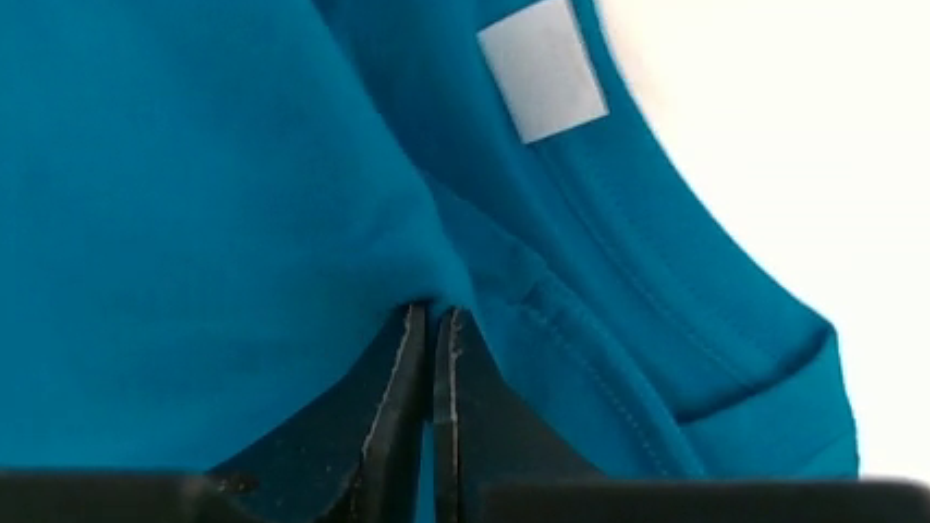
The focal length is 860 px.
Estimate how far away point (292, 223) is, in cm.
15.7
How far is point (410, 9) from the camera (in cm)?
17.3
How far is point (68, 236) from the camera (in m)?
0.16
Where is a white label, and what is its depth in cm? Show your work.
Location: (534, 49)
Edges: (521, 12), (566, 130)
Size in the image = sqrt((566 - 521)^2 + (130 - 12)^2) = 126 px
Physical size: about 2.6 cm
Depth = focal length * physical size / size in the image = 860 * 2.6 / 126 = 17.7 cm
